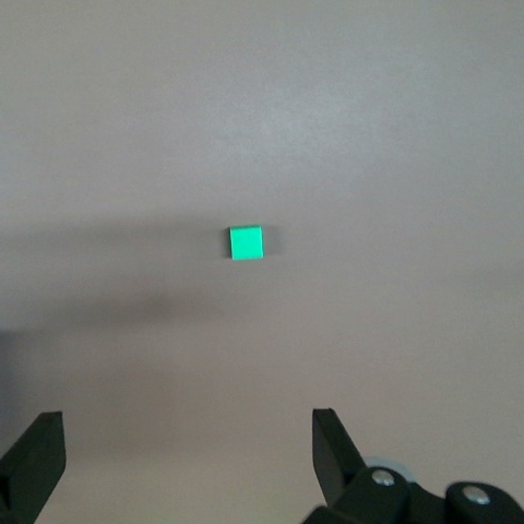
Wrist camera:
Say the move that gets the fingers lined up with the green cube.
Go 49 mm to the right and 52 mm up.
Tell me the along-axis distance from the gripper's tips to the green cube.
331 mm from the fingertips.
